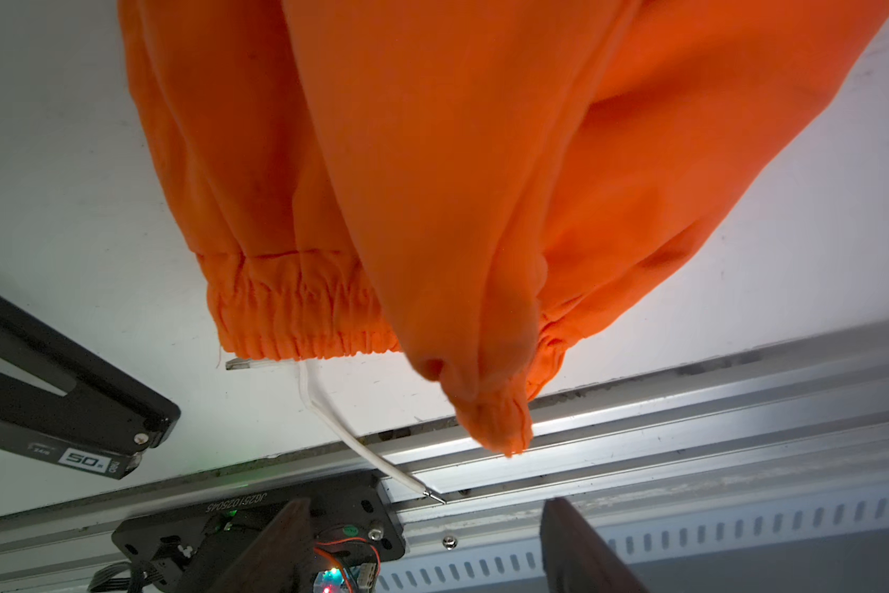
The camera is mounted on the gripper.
From the fingertips, how far forward (along the gripper axis) is the white drawstring? Roughly is fine.

Roughly 103 mm

Camera view: the white drawstring left or right of the gripper?

Left

